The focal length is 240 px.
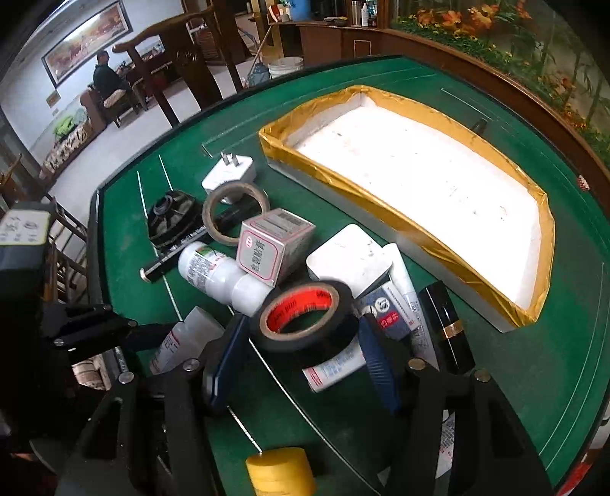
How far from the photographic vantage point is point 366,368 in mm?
137

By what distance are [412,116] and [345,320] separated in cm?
27.4

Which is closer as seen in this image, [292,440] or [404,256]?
[292,440]

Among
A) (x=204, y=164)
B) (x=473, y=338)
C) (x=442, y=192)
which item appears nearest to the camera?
(x=473, y=338)

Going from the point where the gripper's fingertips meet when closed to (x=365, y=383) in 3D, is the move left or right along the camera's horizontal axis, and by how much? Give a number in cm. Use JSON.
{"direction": "right", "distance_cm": 3.9}

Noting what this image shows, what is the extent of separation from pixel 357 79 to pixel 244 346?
0.45 metres

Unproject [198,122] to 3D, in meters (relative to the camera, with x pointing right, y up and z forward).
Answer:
(-0.175, 0.220, 0.314)

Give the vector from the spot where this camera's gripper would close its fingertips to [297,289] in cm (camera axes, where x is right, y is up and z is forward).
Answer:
(-0.4, 1.7, 0.3)

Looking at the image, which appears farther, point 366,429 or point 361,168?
point 361,168

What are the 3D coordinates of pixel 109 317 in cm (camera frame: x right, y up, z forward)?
(-13.3, -4.3, 11.4)

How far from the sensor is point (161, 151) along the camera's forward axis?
0.29 m

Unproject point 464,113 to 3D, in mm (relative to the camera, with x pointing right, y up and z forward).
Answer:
(271, 238, 270)

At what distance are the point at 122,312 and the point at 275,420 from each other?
6.85 inches

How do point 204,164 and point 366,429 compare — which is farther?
point 204,164

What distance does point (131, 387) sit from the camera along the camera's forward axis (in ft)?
0.18

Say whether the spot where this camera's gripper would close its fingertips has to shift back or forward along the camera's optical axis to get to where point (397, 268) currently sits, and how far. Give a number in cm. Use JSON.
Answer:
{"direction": "forward", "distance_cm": 2.0}

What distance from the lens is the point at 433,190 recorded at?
0.19 metres

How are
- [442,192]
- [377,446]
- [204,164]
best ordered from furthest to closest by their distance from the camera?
[204,164], [442,192], [377,446]

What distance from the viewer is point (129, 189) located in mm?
260

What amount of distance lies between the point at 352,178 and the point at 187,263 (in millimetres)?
158

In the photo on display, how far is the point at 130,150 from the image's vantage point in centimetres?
173.5

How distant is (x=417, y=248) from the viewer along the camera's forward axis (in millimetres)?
149

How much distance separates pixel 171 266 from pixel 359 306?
0.16 meters

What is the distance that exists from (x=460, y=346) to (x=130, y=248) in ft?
1.03

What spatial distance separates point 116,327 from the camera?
0.11 metres

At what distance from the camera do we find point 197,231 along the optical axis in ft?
0.59

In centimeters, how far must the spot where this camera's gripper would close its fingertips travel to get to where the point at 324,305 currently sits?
1.3
